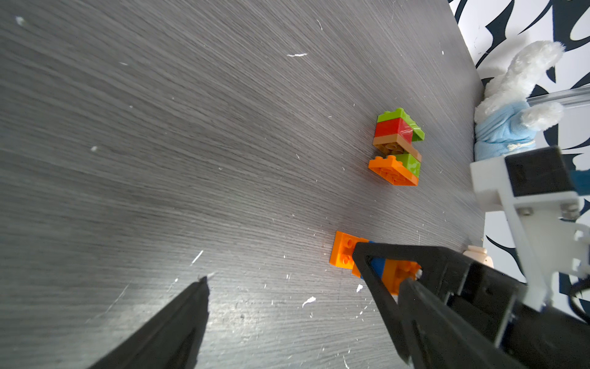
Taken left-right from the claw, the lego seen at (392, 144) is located 10.8cm to the right.
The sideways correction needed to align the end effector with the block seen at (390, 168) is 10.2cm to the right.
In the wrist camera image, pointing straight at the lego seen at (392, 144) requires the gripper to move up.
